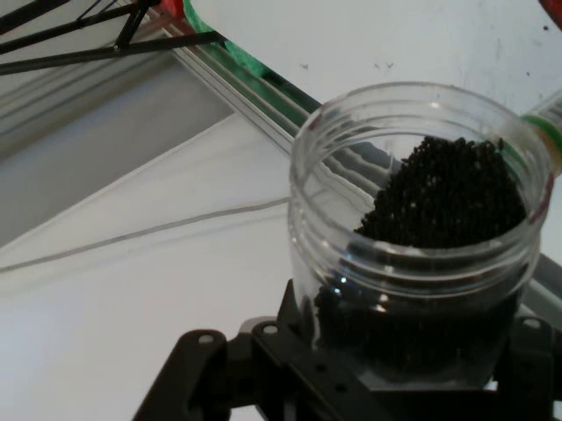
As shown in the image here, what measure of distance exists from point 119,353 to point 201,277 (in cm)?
14.0

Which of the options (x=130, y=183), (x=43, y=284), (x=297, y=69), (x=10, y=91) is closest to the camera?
(x=297, y=69)

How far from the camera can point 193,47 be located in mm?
1003

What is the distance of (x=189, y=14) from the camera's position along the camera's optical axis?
97.9 cm

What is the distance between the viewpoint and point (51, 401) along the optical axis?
65.6 cm

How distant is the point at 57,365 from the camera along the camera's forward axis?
0.687m

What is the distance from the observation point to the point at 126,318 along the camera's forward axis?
28.10 inches

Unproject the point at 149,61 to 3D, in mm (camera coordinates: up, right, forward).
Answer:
(308, -272, 1104)

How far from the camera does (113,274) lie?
30.27 inches

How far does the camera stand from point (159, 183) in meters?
0.876

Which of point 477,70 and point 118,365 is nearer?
point 477,70

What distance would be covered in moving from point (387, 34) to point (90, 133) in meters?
0.736

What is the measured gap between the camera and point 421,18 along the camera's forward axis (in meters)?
0.376

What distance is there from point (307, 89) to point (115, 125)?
1.750 ft

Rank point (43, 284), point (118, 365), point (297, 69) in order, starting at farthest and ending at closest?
point (43, 284) → point (118, 365) → point (297, 69)

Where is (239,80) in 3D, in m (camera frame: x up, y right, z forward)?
(0.220, -0.071, 0.898)

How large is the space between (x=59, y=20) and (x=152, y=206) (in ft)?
1.615

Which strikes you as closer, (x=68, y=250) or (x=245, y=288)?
(x=245, y=288)

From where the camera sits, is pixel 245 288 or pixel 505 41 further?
pixel 245 288

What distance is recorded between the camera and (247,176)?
33.18 inches

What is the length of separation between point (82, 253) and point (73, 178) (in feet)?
0.594

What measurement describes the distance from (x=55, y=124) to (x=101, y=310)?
0.479 m

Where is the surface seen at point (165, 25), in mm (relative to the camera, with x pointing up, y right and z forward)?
(375, -234, 1084)
